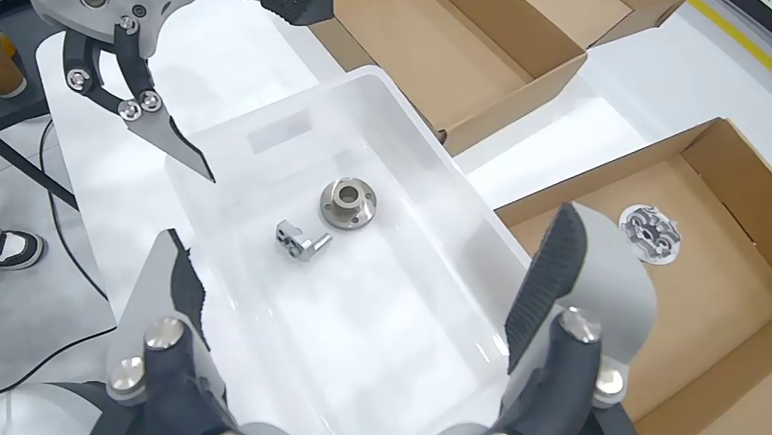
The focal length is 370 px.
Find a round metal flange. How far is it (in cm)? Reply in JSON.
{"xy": [348, 204], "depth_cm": 35.1}
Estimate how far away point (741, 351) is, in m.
0.327
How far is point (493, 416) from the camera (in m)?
0.305
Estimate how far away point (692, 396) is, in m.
0.297
